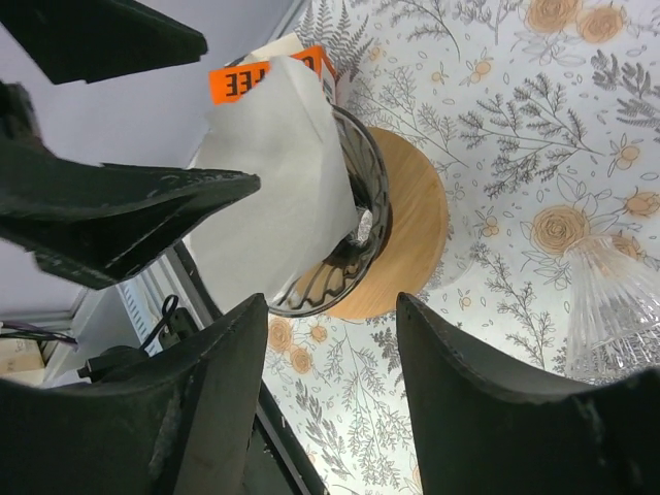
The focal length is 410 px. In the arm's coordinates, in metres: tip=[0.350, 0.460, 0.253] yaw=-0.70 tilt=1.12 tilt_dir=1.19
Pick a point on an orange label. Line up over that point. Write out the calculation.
Orange label: pixel (230, 83)
Spot straight below the gripper: (484, 309)
Gap right in the image ≈ -0.217 m
Gap up in the image ≈ 0.236 m
Image right, in the arm's axes = (cos(yaw), sin(yaw)) = (cos(-0.70), sin(-0.70)) = (0.765, -0.644)
Image up, in the arm's axes = (-sin(yaw), cos(yaw)) = (0.644, 0.765)
Move = gap right × image right + gap up × image up = -0.217 × (0.765, -0.644) + 0.236 × (0.644, 0.765) = (-0.014, 0.320) m
Target = tip + move = (0.350, 0.460) + (-0.014, 0.320) = (0.336, 0.780) m
Length of the move = √((-0.014)² + 0.320²) = 0.320 m
Lined up before moving (within 0.02 m)? 0.320 ≥ 0.02, so no
